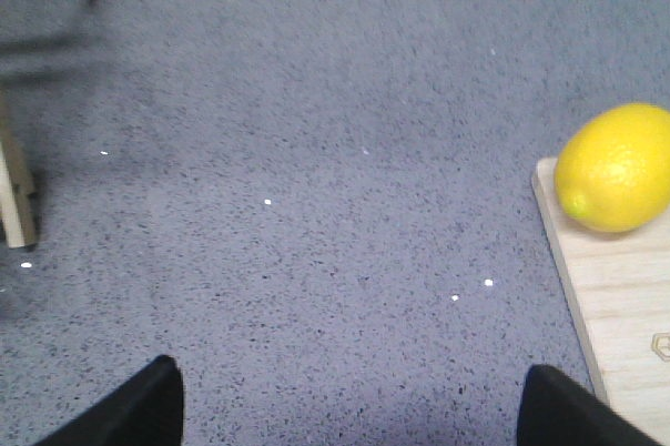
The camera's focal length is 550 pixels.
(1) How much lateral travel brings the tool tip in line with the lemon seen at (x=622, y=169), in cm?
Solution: Right: 14.6 cm
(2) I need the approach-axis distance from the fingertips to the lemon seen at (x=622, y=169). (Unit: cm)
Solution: 19.2 cm
